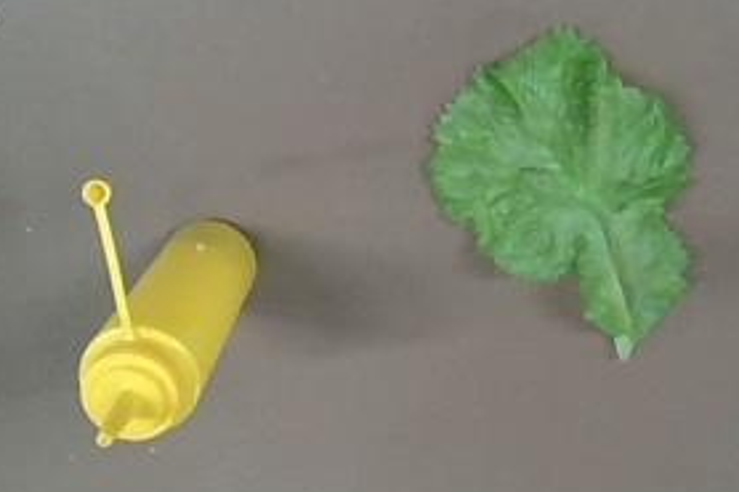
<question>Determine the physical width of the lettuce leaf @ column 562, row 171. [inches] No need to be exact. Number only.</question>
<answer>6</answer>
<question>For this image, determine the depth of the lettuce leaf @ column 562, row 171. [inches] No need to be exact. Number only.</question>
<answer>20</answer>
